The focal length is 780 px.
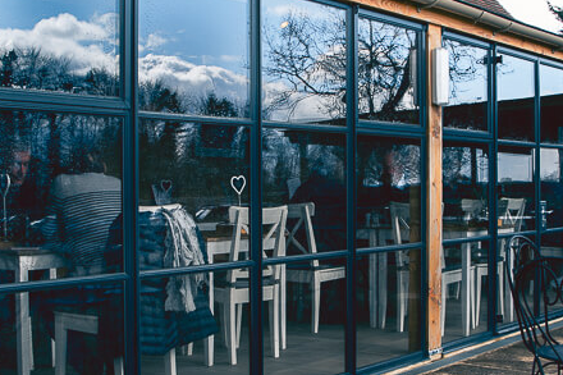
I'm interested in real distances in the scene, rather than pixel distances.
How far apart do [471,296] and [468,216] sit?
676 mm

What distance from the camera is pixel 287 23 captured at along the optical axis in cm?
493

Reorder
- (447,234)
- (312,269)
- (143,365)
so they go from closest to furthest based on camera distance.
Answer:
(143,365) < (312,269) < (447,234)

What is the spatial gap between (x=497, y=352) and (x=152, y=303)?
134 inches

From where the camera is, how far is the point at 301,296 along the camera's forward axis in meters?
5.10

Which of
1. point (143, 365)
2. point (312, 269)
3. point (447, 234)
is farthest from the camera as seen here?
point (447, 234)

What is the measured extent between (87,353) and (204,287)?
78cm

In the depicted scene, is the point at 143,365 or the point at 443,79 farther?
the point at 443,79

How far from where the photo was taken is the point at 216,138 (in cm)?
443

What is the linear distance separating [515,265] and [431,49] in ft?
8.11

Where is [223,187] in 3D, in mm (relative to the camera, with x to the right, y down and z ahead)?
(-330, 0, 4486)

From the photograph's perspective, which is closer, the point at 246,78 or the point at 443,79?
the point at 246,78

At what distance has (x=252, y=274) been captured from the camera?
458 cm

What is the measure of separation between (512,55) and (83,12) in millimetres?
4507

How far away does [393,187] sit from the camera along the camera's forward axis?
18.8 ft

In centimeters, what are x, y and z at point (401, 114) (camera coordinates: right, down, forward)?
(89, -54, 578)

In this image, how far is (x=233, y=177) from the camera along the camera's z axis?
14.9ft

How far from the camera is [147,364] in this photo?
412 centimetres

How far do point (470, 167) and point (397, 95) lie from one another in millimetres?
1168

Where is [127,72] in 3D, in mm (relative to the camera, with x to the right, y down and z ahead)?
(-765, -573, 3942)

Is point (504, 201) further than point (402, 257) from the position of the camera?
Yes

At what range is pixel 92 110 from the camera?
3783 millimetres

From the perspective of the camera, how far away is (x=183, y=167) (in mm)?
4300
